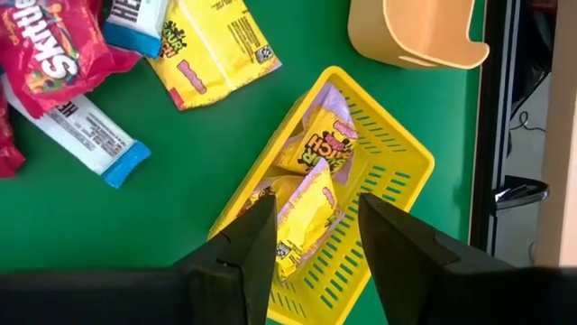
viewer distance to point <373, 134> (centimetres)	22.4
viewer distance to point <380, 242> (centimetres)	8.6
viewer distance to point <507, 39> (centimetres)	28.9
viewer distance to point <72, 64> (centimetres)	15.7
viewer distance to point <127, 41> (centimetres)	17.7
